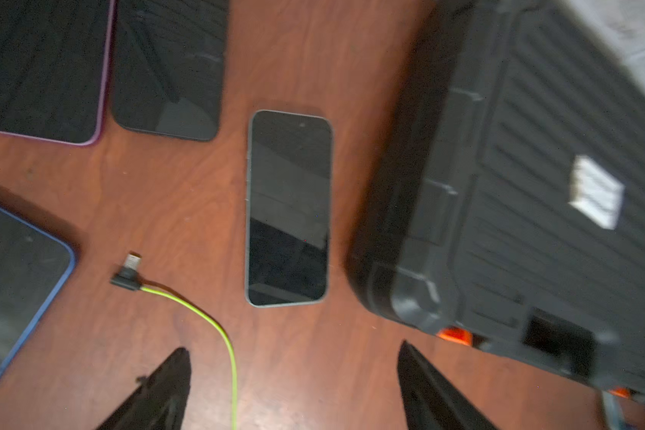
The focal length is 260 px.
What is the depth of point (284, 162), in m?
0.217
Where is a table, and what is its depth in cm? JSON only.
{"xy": [331, 51], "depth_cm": 23.7}
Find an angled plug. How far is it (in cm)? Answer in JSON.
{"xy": [129, 276], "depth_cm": 18.3}
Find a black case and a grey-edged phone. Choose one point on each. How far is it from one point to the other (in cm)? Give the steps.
Black case: pixel (529, 171), depth ≈ 20.3 cm
Grey-edged phone: pixel (288, 210), depth ≈ 21.9 cm
Gap across the image ≈ 19.4 cm
Depth gap = 21.9 - 20.3 = 1.6 cm
Straight-line distance = sqrt(gap across the image^2 + depth gap^2) = sqrt(19.4^2 + 1.6^2) = 19.5 cm
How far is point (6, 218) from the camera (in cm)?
16.1
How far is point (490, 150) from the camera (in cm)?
18.9
